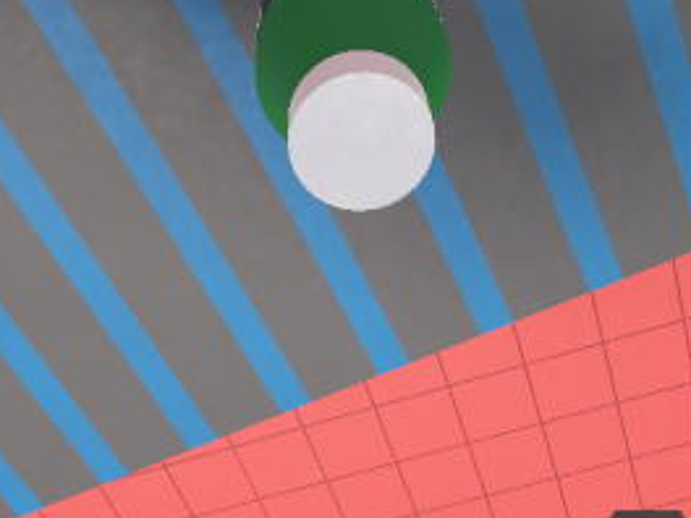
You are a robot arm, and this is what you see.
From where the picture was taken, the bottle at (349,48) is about 23.5 cm away.
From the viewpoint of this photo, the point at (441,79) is 25.5 cm away.
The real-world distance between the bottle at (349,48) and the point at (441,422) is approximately 22.9 cm.
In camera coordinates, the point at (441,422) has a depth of 43.3 cm.
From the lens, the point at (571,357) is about 42.0 cm away.
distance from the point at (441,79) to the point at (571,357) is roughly 19.4 cm
